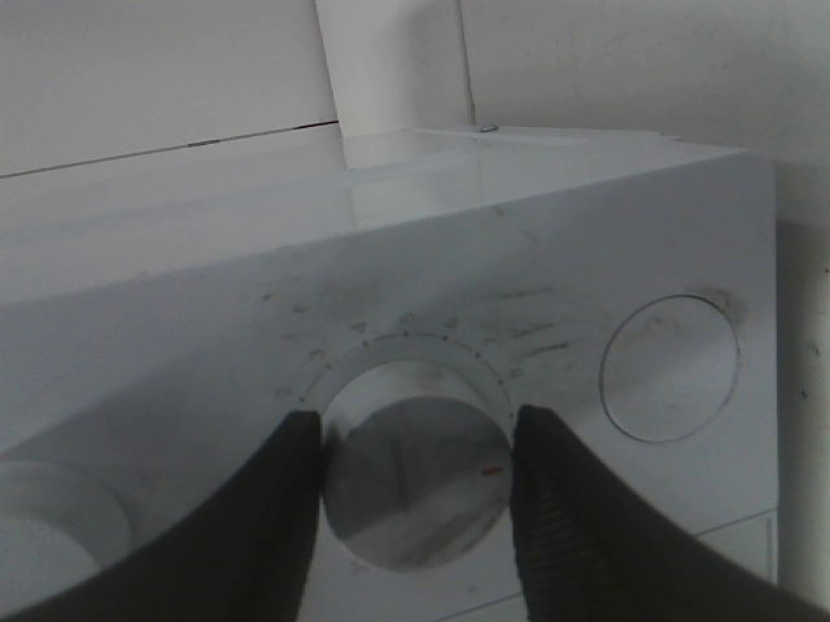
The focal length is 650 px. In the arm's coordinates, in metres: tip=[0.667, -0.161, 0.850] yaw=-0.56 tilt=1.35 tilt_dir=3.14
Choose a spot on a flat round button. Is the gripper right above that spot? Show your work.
Flat round button: at (668, 369)
Where the gripper would land: (415, 454)
Offset right in the image ≈ -0.010 m, ignoring height (the point only appears right of the landing spot because of the viewpoint)
Offset up in the image ≈ -0.014 m, ignoring height (the point only appears above the landing spot because of the viewpoint)
Image right, in the arm's axes = (cos(yaw), sin(yaw)) = (cos(-0.56), sin(-0.56)) = (0.847, -0.531)
Image up, in the arm's axes = (-sin(yaw), cos(yaw)) = (0.531, 0.847)
Move = offset right × image right + offset up × image up = -0.010 × (0.847, -0.531) + (-0.014) × (0.531, 0.847) = (-0.016, -0.007) m
Target = tip + move = (0.667, -0.161) + (-0.016, -0.007) = (0.651, -0.168) m
Distance to move = √((-0.016)² + (-0.007)²) = 0.017 m
Lined up (within 0.02 m)? 0.017 < 0.02, so yes
